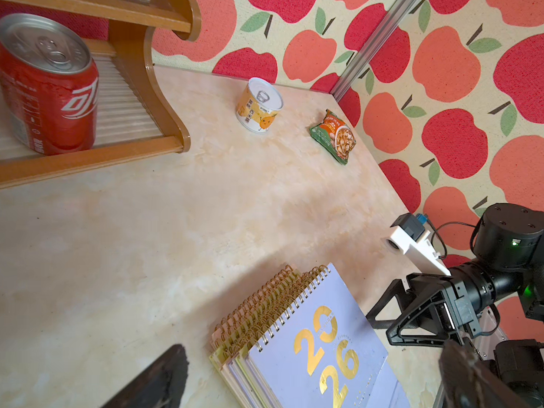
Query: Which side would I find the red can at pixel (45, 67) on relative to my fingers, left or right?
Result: left
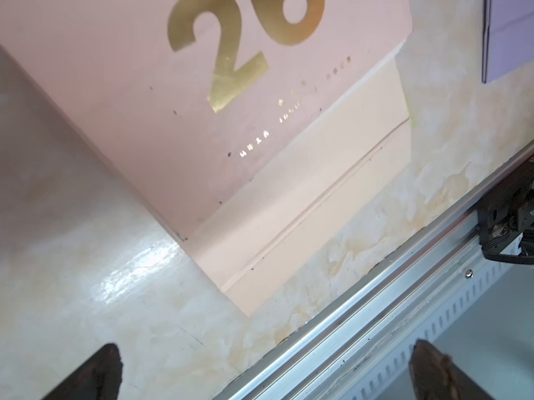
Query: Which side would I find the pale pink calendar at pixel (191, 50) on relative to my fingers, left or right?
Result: left
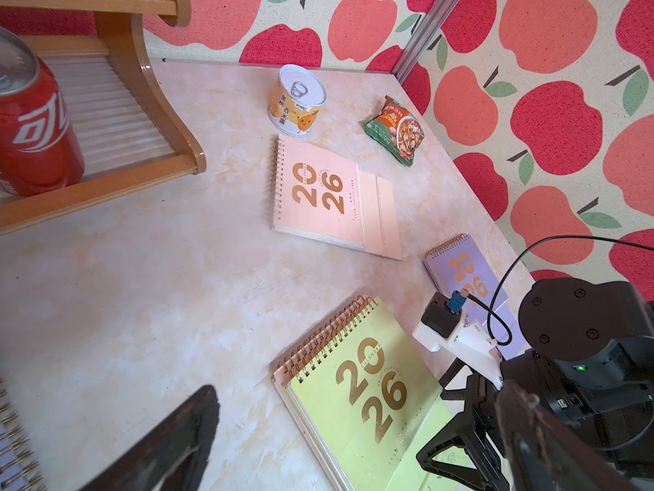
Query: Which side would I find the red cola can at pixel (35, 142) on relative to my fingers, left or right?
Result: left
